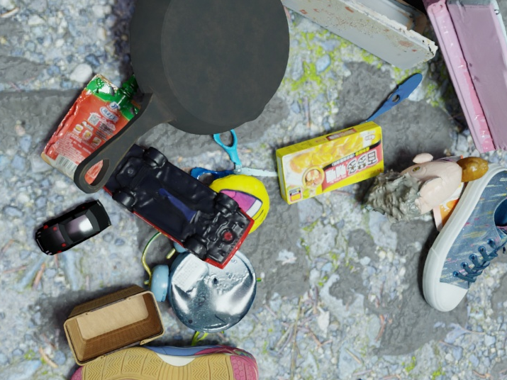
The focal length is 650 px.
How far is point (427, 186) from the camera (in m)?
0.853
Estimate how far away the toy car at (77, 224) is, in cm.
80.5
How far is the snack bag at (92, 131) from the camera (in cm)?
80.5
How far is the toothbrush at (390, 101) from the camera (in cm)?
93.1
